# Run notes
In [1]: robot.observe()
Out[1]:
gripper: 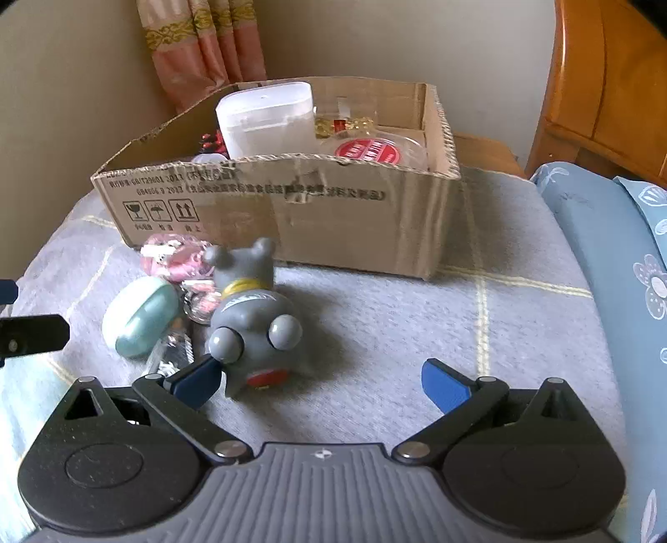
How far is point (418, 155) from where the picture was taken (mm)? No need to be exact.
195 mm
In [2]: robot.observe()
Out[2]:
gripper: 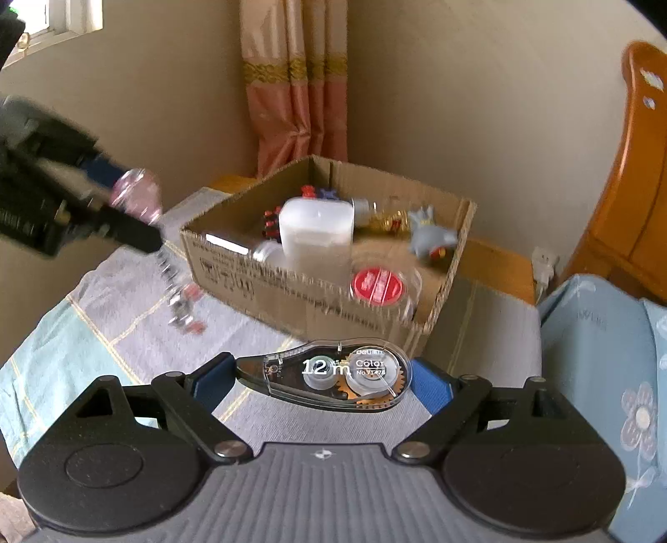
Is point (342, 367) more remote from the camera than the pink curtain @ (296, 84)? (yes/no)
no
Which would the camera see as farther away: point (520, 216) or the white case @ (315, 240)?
point (520, 216)
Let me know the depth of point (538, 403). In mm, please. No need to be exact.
71 mm
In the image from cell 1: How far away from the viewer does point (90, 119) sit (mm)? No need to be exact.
429 mm
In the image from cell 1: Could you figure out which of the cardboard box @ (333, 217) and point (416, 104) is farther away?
point (416, 104)
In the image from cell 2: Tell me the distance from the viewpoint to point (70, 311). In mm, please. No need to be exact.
299 mm
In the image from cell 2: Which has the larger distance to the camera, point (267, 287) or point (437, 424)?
point (267, 287)
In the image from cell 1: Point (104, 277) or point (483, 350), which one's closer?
point (483, 350)
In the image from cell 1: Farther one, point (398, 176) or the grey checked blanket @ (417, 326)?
the grey checked blanket @ (417, 326)
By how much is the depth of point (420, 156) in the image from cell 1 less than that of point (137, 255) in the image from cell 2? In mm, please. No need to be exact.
174 mm
